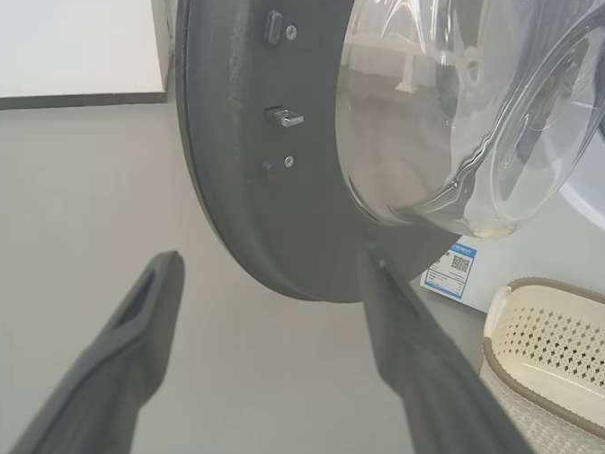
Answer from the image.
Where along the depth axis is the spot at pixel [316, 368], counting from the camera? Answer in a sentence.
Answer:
The spot at pixel [316, 368] is at a depth of 64.5 cm.
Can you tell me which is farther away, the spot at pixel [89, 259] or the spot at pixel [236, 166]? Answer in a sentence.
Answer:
Of the pair the spot at pixel [89, 259] and the spot at pixel [236, 166], the one farther out is the spot at pixel [89, 259].
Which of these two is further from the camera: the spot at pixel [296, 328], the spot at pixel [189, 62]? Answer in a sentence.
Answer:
Seen from the camera, of the spot at pixel [296, 328] and the spot at pixel [189, 62] the further one is the spot at pixel [296, 328].
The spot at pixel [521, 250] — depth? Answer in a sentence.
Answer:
The spot at pixel [521, 250] has a depth from the camera of 64.6 cm.
